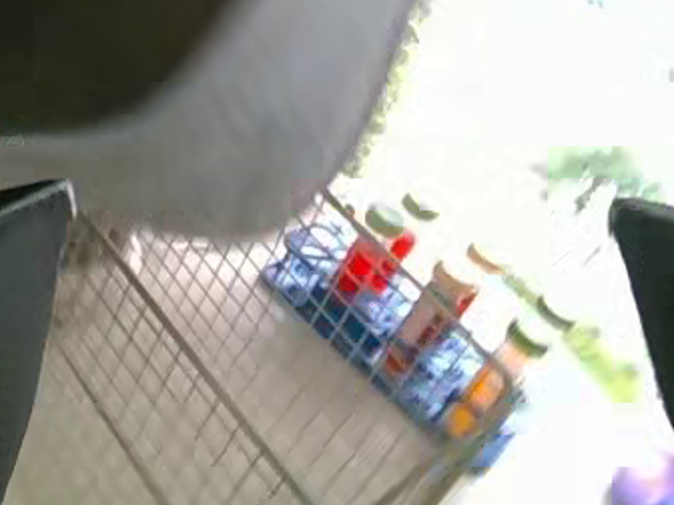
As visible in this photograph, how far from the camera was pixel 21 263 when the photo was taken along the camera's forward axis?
86 millimetres

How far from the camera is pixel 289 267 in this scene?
0.69 m

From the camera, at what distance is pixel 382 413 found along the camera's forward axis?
62.7 cm

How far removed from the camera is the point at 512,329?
2.062 ft

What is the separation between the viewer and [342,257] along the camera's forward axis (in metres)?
0.68

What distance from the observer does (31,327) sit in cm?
9.0

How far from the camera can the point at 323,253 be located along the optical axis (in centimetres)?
68.4

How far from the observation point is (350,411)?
611 millimetres
